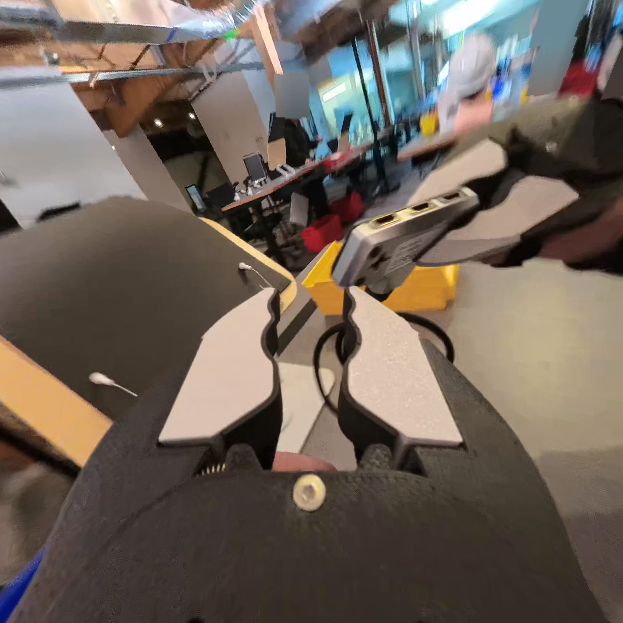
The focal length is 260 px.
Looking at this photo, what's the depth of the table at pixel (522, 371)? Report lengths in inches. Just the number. 13.4
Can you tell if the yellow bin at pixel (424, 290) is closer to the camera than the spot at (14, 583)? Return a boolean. false
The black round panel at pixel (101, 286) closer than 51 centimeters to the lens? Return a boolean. true
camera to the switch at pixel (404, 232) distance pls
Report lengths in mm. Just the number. 131
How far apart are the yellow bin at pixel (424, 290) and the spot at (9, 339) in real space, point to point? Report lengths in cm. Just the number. 56.2
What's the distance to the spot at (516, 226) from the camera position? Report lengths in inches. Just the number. 5.9
